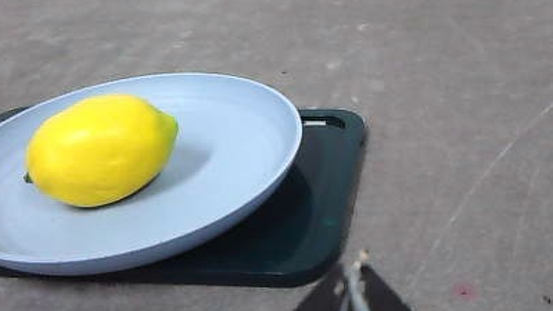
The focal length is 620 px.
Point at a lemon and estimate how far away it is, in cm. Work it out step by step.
Pixel: (100, 147)
Opposite edges: (76, 102), (127, 195)
Apparent span = √((127 − 76)² + (195 − 102)²) = 106 px
Real span ≈ 5.7 cm
Distance = focal length × real span / apparent span = 620 × 5.7 / 106 = 33.3 cm
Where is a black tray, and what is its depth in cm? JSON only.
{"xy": [286, 245], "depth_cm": 31.8}
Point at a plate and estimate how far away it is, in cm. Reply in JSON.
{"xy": [239, 136], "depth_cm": 39.8}
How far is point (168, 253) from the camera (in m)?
0.300
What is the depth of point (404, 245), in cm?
32.0
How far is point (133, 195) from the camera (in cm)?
36.3
